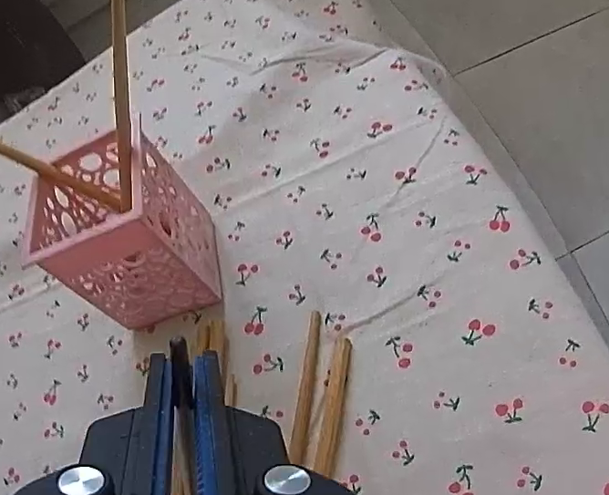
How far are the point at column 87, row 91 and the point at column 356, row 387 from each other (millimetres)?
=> Around 392 millimetres
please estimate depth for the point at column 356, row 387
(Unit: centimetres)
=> Around 28.4 centimetres
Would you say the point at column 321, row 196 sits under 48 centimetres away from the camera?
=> Yes
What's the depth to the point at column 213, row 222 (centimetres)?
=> Around 37.3 centimetres
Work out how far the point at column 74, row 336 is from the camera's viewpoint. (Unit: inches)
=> Around 14.2 inches
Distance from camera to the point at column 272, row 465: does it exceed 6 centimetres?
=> Yes
